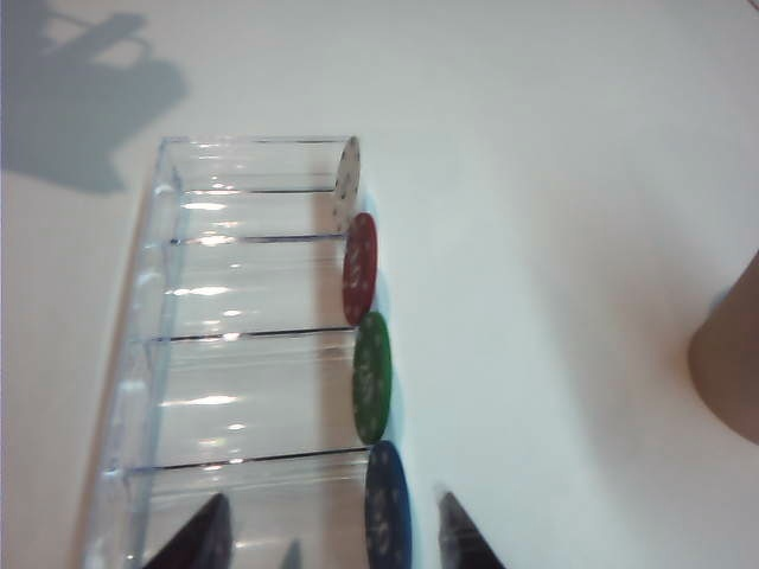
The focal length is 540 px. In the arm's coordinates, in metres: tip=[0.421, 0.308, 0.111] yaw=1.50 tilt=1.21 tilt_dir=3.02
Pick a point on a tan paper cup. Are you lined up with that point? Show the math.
Tan paper cup: pixel (726, 369)
Where the gripper would land if lowered vertically: (319, 564)
Gap right in the image ≈ 0.125 m
Gap up in the image ≈ 0.060 m
Image right, in the arm's axes = (cos(yaw), sin(yaw)) = (cos(1.50), sin(1.50)) = (0.071, 0.997)
Image up, in the arm's axes = (-sin(yaw), cos(yaw)) = (-0.997, 0.071)
Move = gap right × image right + gap up × image up = 0.125 × (0.071, 0.997) + 0.060 × (-0.997, 0.071) = (-0.051, 0.129) m
Target = tip + move = (0.421, 0.308) + (-0.051, 0.129) = (0.370, 0.437) m
Distance to move = √((-0.051)² + 0.129²) = 0.139 m
Lined up (within 0.02 m)? 0.139 ≥ 0.02, so no
